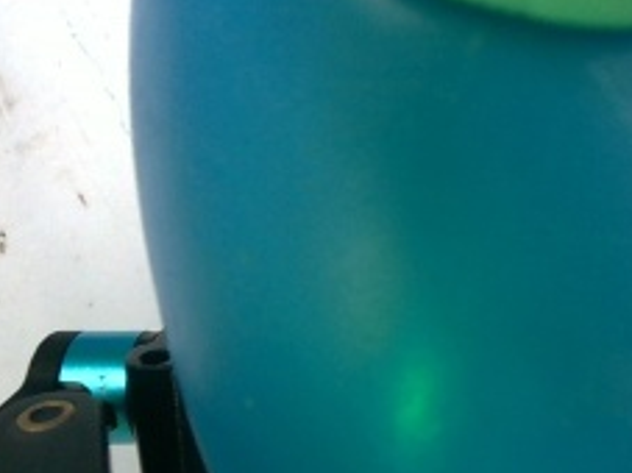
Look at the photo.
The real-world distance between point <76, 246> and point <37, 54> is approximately 9 centimetres.
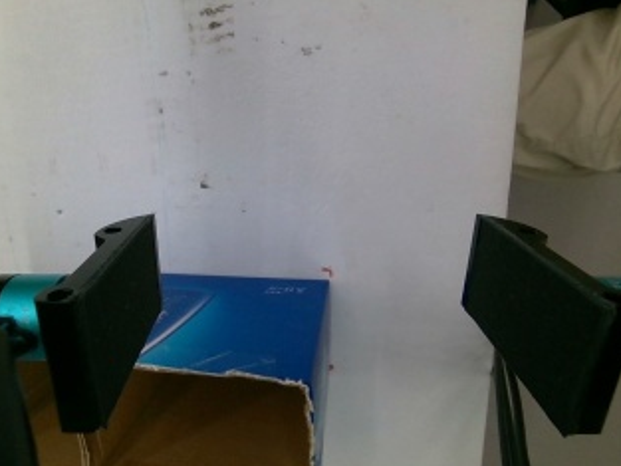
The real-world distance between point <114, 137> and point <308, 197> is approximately 19 centimetres.
